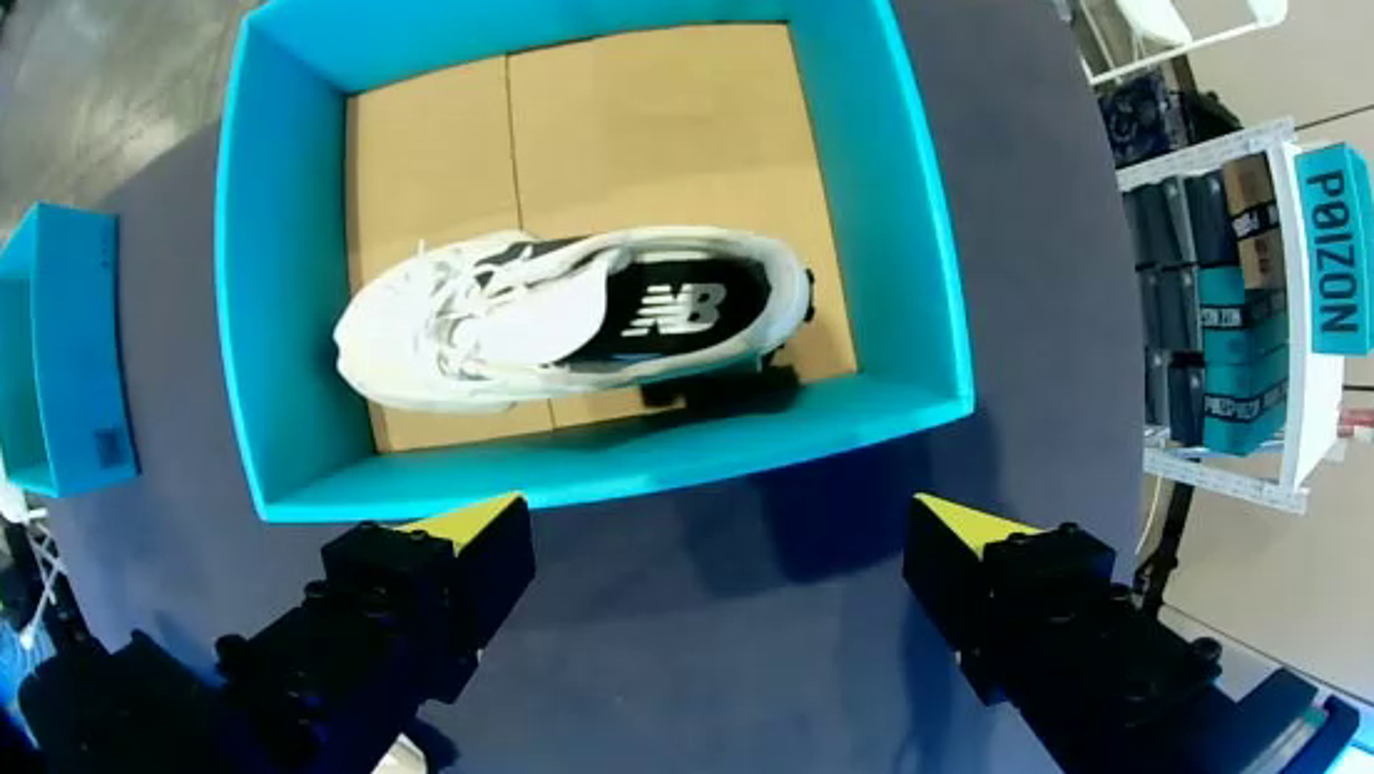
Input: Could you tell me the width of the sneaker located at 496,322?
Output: 7.2 centimeters wide.
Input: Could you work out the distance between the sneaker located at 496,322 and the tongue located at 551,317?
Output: Somewhere around 3.5 centimeters.
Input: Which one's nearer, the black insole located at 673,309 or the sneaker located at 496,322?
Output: It's the sneaker.
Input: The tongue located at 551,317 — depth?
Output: 22.6 centimeters or so.
